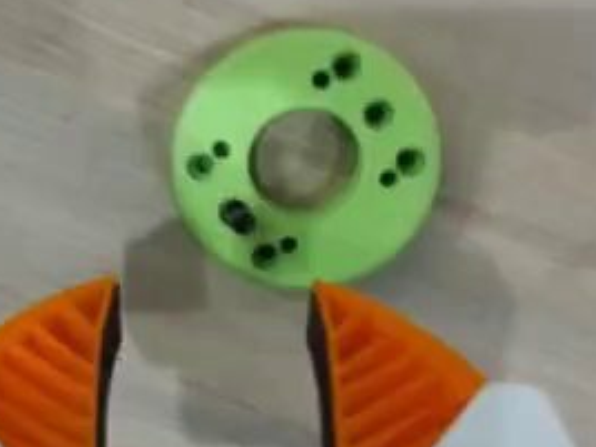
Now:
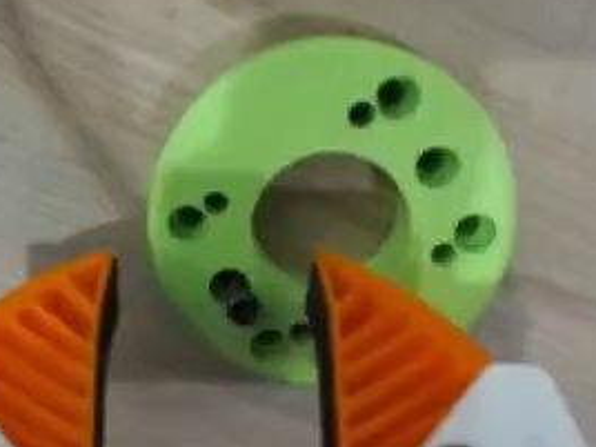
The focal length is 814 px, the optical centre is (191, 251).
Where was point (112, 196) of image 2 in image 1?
[145, 155]
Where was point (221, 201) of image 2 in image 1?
[224, 148]
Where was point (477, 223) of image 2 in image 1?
[412, 156]
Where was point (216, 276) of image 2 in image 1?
[223, 205]
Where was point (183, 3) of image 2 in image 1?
[194, 14]
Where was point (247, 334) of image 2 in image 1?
[248, 247]
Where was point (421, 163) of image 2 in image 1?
[367, 112]
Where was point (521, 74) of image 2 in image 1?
[439, 51]
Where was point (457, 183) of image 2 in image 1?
[394, 126]
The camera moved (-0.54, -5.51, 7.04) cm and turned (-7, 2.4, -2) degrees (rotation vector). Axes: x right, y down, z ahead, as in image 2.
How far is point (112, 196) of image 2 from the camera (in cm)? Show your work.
Match in image 1: (145, 155)
Lens distortion: small
Without the rotation = (145, 155) rotated by (7, -2.4, 2) degrees = (114, 49)
Parallax in y = 49 - 196 = -147 px
Pixels from centre = 49 - 251 = -202 px
Depth = (focal length × move down - pixels from centre × move ahead) / parallax = (814 × (-5.51) - (-202) × 7.04) / (-147) = (-4485.14 - (-1422.08)) / (-147) = -3063.06 / (-147) = 20.8 cm
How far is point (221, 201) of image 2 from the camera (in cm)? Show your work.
Match in image 1: (224, 148)
Lens distortion: small
Without the rotation = (224, 148) rotated by (7, -2.4, 2) degrees = (196, 46)
Parallax in y = 46 - 201 = -155 px
Pixels from centre = 46 - 251 = -205 px
Depth = (focal length × move down - pixels from centre × move ahead) / parallax = (814 × (-5.51) - (-205) × 7.04) / (-155) = (-4485.14 - (-1443.2)) / (-155) = -3041.94 / (-155) = 19.6 cm
